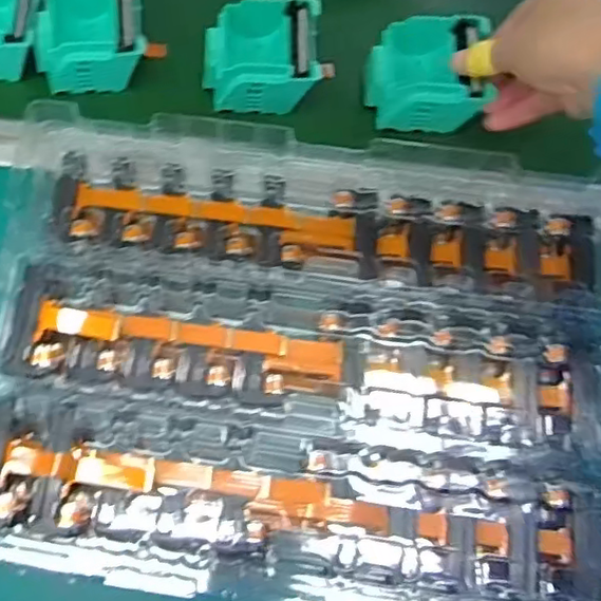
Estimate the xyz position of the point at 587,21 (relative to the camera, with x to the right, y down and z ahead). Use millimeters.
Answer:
(167, -164, 431)

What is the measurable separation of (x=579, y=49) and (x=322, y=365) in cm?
24.1

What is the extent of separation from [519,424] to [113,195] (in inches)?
11.19

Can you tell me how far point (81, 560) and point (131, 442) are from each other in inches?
2.69

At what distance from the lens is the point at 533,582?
1.179ft

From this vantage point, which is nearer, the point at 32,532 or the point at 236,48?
the point at 32,532

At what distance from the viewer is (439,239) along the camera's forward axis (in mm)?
453

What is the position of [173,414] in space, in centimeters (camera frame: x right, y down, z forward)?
(-7.2, 6.5, 36.3)

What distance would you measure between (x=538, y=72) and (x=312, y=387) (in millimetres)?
245

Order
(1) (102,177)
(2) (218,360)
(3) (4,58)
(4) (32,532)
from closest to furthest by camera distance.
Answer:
(4) (32,532)
(2) (218,360)
(1) (102,177)
(3) (4,58)

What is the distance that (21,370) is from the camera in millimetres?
349

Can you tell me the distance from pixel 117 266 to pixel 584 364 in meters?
0.284

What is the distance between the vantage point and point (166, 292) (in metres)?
0.388

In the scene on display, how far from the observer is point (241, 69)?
0.483 metres

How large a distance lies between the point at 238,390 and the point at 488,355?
150mm

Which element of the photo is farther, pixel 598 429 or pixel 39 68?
pixel 39 68

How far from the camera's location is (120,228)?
403mm

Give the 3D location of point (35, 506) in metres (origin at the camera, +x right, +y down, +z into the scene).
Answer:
(-0.139, 0.108, 0.321)

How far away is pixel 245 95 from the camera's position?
0.490 metres

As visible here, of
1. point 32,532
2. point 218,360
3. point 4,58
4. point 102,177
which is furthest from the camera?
point 4,58

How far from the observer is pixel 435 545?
365mm

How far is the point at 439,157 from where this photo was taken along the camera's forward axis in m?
0.435

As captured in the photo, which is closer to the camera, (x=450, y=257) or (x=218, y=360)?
(x=218, y=360)
